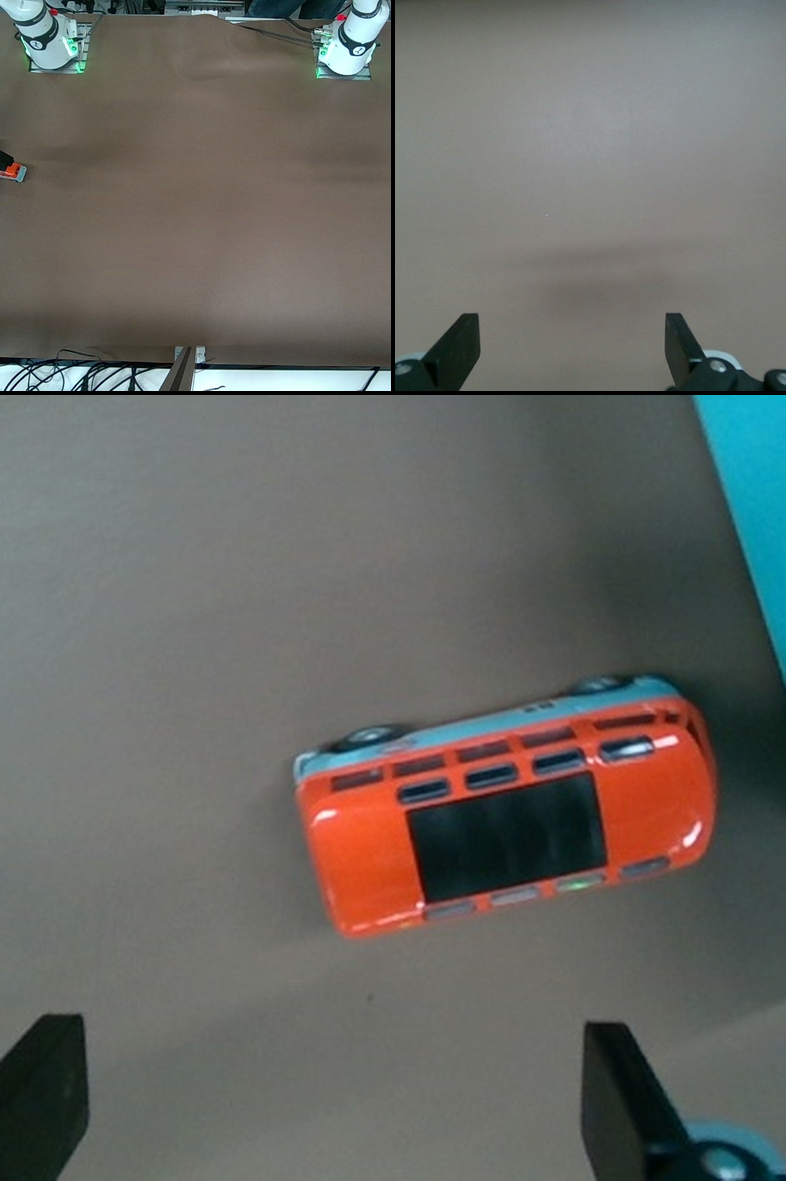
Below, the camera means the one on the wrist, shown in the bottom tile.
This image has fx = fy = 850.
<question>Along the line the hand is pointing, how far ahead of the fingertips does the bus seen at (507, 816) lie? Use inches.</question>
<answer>2.5 inches.</answer>
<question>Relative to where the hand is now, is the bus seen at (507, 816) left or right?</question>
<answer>Right.</answer>
